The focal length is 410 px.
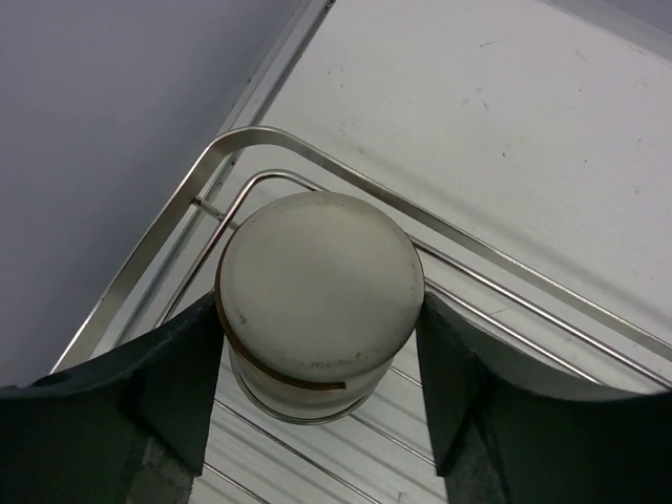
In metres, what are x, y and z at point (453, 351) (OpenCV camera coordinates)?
(0.028, 0.024, 0.104)

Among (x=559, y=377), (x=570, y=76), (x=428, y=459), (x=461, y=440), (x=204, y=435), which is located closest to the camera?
(x=559, y=377)

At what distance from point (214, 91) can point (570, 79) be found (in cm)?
22.2

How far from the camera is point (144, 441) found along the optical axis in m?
0.086

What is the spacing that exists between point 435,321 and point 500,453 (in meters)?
0.051

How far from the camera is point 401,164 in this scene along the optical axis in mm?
246

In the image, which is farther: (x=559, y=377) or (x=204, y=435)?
(x=204, y=435)

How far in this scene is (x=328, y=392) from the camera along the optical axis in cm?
12.4

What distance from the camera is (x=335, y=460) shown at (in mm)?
225

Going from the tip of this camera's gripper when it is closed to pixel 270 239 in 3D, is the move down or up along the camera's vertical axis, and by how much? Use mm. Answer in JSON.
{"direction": "up", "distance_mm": 29}

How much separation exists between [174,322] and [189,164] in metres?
0.161

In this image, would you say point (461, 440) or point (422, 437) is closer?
point (461, 440)

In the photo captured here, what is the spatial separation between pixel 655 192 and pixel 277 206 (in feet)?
0.780

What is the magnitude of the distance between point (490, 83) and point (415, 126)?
5.6 cm

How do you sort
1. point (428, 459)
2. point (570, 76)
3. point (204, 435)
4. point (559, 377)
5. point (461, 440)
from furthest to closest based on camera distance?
1. point (570, 76)
2. point (428, 459)
3. point (204, 435)
4. point (461, 440)
5. point (559, 377)

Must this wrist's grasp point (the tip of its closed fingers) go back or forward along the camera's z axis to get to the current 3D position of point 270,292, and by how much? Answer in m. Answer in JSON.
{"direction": "back", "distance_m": 0.023}

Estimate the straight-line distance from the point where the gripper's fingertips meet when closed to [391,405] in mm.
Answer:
106

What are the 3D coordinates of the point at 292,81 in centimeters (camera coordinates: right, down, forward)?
(-3.1, -10.8, 25.4)

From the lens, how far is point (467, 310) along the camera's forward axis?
23.6 cm

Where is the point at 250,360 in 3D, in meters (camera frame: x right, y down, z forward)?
(-0.027, 0.031, 0.121)

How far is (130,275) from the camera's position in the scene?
130 millimetres

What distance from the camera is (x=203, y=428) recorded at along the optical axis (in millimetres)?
122

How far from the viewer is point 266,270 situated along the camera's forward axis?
12.7 cm

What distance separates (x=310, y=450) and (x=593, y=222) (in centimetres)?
21.2

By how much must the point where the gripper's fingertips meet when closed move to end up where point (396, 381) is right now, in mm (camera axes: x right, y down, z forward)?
(38, 47, 82)

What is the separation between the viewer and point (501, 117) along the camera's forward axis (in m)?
0.250

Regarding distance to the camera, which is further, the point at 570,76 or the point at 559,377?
the point at 570,76
